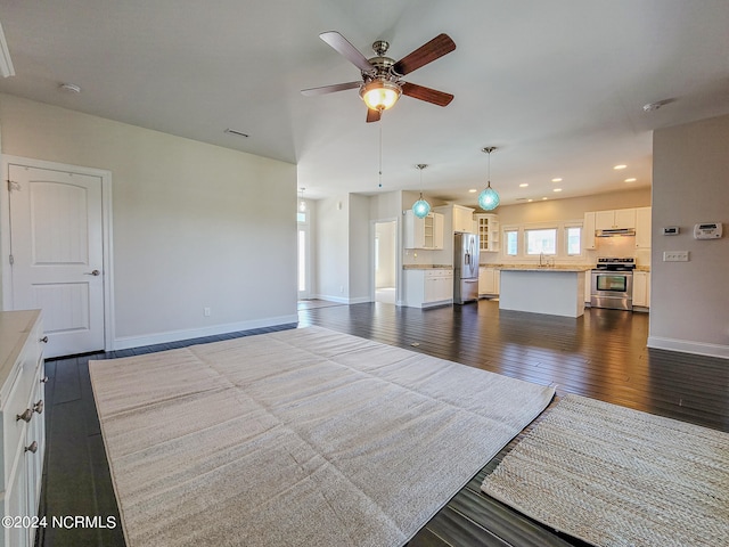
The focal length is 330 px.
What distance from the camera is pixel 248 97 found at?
11.1ft

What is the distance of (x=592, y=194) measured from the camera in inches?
318

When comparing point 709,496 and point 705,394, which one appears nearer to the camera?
point 709,496

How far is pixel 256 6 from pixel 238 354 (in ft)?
10.5

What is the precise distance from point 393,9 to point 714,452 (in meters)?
3.33

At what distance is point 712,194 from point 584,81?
232 cm

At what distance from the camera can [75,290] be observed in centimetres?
382

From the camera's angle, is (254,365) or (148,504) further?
(254,365)

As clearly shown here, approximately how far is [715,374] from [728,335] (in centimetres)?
96

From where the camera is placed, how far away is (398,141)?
15.2 ft

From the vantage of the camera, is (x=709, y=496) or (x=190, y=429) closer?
(x=709, y=496)

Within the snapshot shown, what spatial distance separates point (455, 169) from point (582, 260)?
4.76 meters

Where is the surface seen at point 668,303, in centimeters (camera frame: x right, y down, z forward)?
(380, 38, 409)

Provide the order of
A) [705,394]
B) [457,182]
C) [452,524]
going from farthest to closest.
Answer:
[457,182] > [705,394] > [452,524]

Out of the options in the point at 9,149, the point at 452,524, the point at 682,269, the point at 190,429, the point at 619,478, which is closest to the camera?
the point at 452,524

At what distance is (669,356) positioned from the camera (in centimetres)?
378

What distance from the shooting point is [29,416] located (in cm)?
117

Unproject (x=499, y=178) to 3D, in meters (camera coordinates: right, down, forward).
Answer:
(2.74, -1.93, 6.62)

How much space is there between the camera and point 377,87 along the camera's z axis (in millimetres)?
2457

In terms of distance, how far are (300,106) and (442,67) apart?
1.56m

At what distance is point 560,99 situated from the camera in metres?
3.35

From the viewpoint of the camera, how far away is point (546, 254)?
8.93 m

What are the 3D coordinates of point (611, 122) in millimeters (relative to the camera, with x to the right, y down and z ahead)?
(2955, -1808, 3908)
